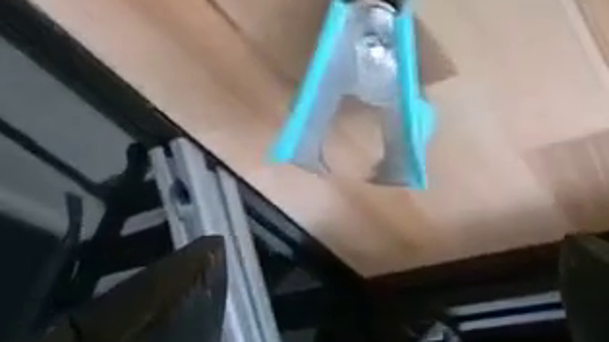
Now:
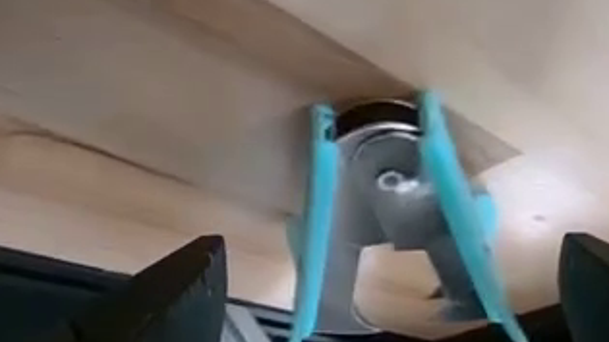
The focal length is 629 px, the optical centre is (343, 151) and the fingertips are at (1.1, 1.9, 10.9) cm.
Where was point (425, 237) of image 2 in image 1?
[382, 101]
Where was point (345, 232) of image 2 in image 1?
[331, 85]
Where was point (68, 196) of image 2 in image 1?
[160, 18]
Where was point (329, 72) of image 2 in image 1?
out of view
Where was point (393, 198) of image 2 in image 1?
[368, 62]
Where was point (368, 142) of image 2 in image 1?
[361, 9]
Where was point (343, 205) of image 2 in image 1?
[335, 61]
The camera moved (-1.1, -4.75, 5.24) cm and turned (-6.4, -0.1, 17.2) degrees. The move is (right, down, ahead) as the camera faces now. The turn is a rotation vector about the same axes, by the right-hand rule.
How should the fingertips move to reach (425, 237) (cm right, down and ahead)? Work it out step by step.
In image 1: (382, 101)
Lens distortion: small
With the camera's turn undone = (382, 101) rotated by (6.4, 0.1, -17.2) degrees = (356, 21)
Parallax in y = 21 - 237 = -216 px
Pixels from centre = 21 - 151 = -130 px
Depth = (focal length * move down - pixels from centre * move ahead) / parallax = (629 * (-4.75) - (-130) * 5.24) / (-216) = (-2987.75 - (-681.2)) / (-216) = -2306.55 / (-216) = 10.7 cm
Right of the camera = (x - centre x) * depth / focal length = (425 - 343) * 10.7 / 629 = 1.4 cm
Down from the camera = (y - centre y) * depth / focal length = (237 - 151) * 10.7 / 629 = 1.5 cm
From the fingertips = (right, down, depth) - fingertips = (1.4, 1.5, 10.7) - (1.1, 1.9, 10.9) = (0.3, -0.4, -0.2) cm
Between the fingers? yes
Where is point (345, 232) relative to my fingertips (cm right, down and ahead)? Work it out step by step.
In image 1: (331, 85)
Lens distortion: small
With the camera's turn undone = (331, 85) rotated by (6.4, 0.1, -17.2) degrees = (302, 20)
Parallax in y = 20 - 232 = -212 px
Pixels from centre = 20 - 151 = -131 px
Depth = (focal length * move down - pixels from centre * move ahead) / parallax = (629 * (-4.75) - (-131) * 5.24) / (-212) = (-2987.75 - (-686.44)) / (-212) = -2301.31 / (-212) = 10.9 cm
Right of the camera = (x - centre x) * depth / focal length = (345 - 343) * 10.9 / 629 = 0.0 cm
Down from the camera = (y - centre y) * depth / focal length = (232 - 151) * 10.9 / 629 = 1.4 cm
From the fingertips = (right, down, depth) - fingertips = (0.0, 1.4, 10.9) - (1.1, 1.9, 10.9) = (-1.1, -0.5, 0.0) cm
Between the fingers? yes
